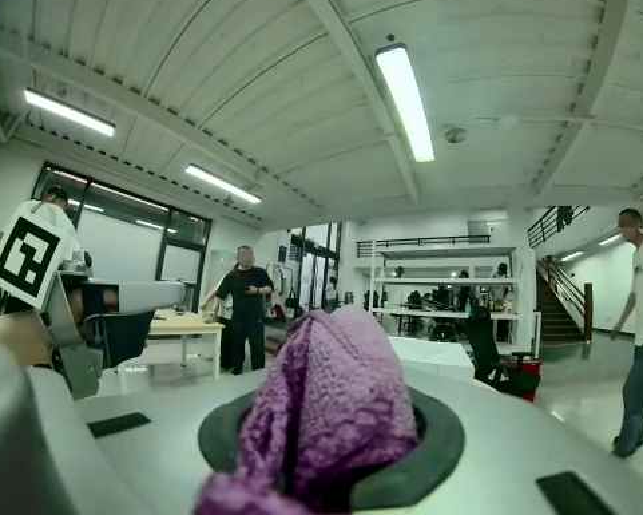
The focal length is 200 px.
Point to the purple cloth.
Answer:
(324, 396)

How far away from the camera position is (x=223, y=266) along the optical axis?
3779mm

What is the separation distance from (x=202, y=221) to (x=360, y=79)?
13.594 ft

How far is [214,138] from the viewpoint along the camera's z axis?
7.002 ft

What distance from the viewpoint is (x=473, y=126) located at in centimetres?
149.6

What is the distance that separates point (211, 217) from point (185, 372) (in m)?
3.139

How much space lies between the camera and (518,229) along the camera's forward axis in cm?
212.3

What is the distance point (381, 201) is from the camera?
3381 millimetres

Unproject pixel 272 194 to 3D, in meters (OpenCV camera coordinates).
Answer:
(-0.905, -1.140, 3.547)

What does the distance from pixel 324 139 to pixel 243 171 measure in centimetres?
118.1

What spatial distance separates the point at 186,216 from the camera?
380.7cm

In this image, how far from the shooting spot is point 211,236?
4.078 metres

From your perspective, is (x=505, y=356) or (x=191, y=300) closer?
(x=505, y=356)

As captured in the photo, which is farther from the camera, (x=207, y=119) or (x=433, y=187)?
(x=433, y=187)

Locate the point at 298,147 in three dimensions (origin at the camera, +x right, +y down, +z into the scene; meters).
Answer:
(-0.289, -1.335, 2.285)

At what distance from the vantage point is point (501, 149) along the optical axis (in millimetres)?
1639

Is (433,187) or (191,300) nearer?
(433,187)

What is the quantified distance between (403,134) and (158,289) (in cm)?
239.7
